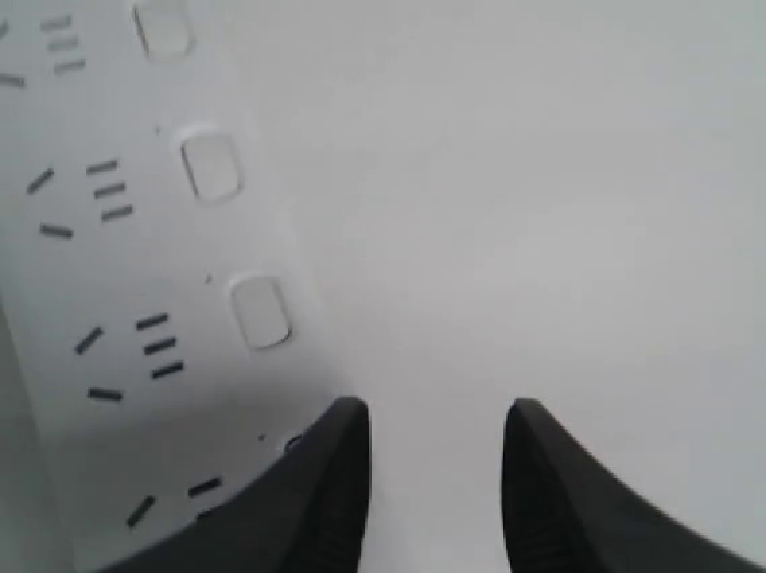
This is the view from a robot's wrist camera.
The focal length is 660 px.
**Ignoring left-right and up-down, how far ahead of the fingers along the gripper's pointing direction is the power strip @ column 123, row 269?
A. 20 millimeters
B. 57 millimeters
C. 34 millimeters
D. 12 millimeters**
B

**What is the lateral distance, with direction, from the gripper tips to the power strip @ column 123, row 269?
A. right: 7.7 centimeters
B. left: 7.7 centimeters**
B

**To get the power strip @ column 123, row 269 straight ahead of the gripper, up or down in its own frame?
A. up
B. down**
A

